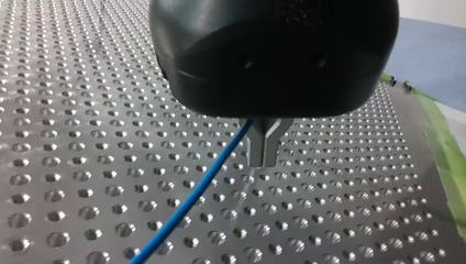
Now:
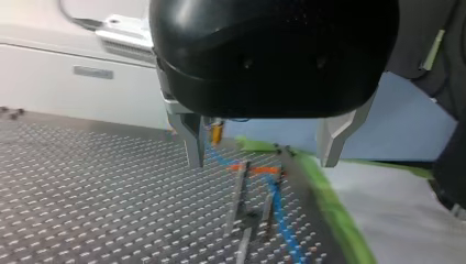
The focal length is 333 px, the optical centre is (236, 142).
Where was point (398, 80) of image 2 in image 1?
out of view
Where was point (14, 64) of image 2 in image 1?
out of view
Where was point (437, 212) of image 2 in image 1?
out of view
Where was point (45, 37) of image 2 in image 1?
out of view
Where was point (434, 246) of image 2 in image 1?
out of view
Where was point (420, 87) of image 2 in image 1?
out of view
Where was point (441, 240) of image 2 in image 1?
out of view
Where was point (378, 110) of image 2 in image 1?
out of view
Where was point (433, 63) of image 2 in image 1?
out of view
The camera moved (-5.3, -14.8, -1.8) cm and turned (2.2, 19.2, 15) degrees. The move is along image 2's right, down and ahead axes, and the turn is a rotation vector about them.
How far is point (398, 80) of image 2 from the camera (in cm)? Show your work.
Same point in image 1: out of view, so can't triangulate
Depth ≈ 112.7 cm
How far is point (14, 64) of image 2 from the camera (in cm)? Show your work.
Same point in image 1: out of view, so can't triangulate
Depth ≈ 103.4 cm
